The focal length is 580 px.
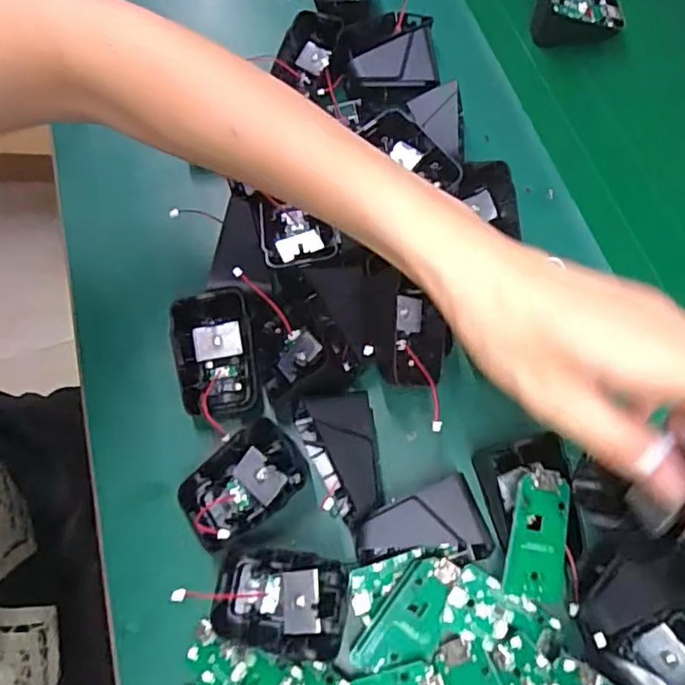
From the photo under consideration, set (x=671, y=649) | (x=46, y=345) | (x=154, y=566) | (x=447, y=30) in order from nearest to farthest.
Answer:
(x=671, y=649), (x=154, y=566), (x=447, y=30), (x=46, y=345)

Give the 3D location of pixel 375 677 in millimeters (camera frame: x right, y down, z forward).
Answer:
(17, 163, 307)

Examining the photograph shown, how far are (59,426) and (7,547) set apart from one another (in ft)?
0.56

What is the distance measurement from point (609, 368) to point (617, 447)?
31 mm

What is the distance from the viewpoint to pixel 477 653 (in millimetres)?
307

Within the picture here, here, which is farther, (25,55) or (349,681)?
(349,681)

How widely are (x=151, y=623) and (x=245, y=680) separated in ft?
0.19

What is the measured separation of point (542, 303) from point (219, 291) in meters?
0.20

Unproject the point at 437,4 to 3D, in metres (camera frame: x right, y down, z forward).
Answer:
(0.094, -0.334, 0.540)

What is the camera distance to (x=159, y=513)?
34.8cm

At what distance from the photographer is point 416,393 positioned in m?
0.35

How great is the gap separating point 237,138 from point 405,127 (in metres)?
0.15

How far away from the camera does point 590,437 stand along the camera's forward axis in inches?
8.69

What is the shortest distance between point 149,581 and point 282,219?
0.23 m

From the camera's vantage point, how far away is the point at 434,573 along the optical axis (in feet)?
1.02

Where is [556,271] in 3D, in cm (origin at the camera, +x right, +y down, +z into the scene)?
(8.4, -2.8, 22.5)

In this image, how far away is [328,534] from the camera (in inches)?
13.42

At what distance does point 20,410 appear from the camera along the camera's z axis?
496 mm

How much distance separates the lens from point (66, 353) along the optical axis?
3.792ft

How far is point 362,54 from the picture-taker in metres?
0.39

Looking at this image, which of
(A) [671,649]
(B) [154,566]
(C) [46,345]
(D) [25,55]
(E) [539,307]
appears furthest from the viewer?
(C) [46,345]

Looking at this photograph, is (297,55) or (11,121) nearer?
(11,121)

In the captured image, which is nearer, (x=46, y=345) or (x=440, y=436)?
(x=440, y=436)
